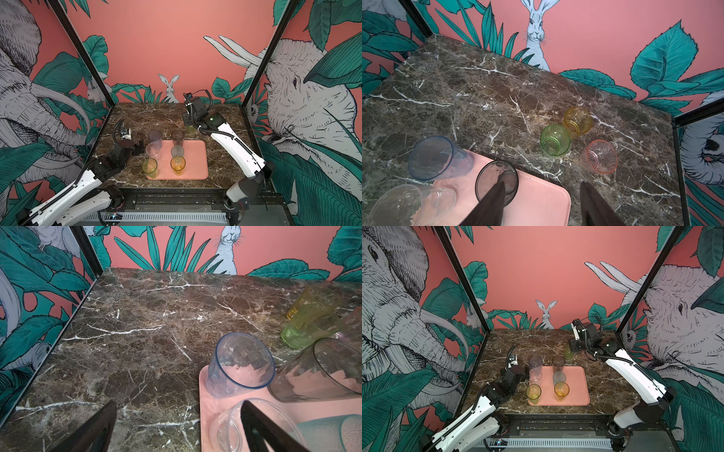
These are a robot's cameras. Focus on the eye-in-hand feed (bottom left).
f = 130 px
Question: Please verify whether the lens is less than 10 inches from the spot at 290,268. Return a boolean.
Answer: false

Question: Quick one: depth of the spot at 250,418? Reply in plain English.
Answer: The depth of the spot at 250,418 is 8.3 centimetres.

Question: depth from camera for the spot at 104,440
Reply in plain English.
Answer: The depth of the spot at 104,440 is 8.2 centimetres.

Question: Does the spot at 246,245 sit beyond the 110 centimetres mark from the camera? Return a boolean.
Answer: false

